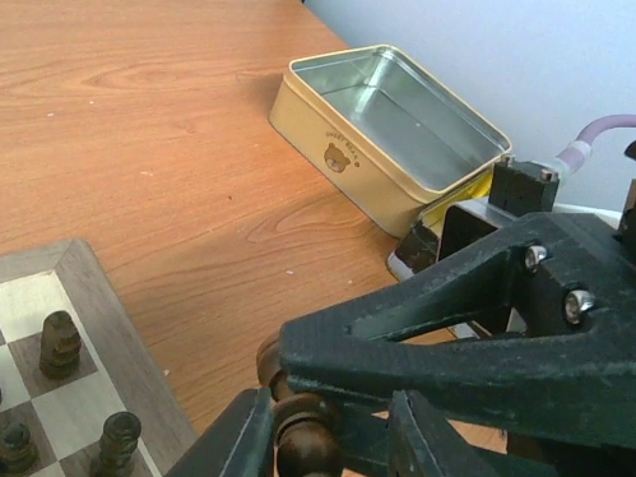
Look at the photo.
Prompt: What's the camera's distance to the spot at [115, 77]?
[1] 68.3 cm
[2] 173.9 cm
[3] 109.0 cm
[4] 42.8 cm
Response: [4] 42.8 cm

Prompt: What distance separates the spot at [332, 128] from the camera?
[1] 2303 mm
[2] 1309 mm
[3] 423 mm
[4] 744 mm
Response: [3] 423 mm

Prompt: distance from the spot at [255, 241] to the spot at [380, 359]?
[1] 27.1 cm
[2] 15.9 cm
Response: [1] 27.1 cm

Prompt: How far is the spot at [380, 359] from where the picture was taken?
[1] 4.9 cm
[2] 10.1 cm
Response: [2] 10.1 cm

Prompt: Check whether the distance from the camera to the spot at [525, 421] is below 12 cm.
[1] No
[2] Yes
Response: [2] Yes

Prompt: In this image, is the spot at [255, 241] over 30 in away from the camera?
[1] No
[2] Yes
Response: [1] No

